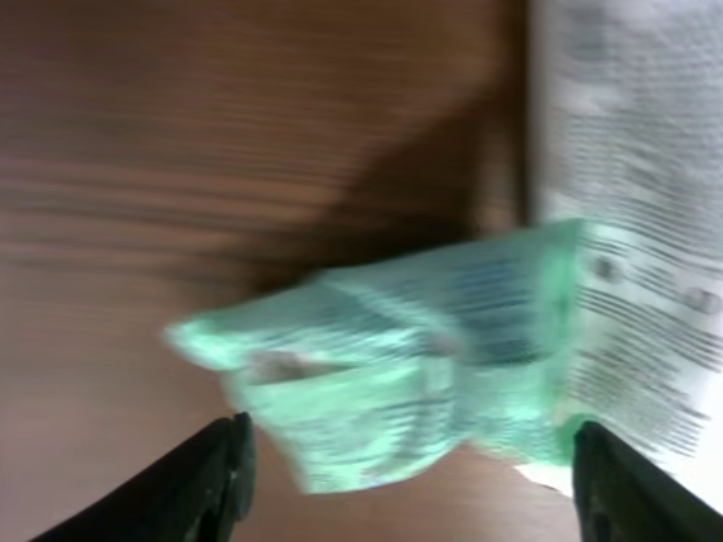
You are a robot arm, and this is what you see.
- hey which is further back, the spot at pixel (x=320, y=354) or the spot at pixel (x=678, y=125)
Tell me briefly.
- The spot at pixel (x=320, y=354) is the farther one.
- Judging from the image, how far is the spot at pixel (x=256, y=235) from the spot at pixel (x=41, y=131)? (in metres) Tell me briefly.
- Estimated: 0.068 m.
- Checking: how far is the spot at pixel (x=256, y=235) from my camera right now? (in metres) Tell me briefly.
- Roughly 0.158 m from the viewpoint.
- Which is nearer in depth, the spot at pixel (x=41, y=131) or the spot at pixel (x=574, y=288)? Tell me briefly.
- the spot at pixel (x=574, y=288)
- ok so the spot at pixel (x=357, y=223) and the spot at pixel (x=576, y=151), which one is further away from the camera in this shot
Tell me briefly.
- Farther: the spot at pixel (x=357, y=223)
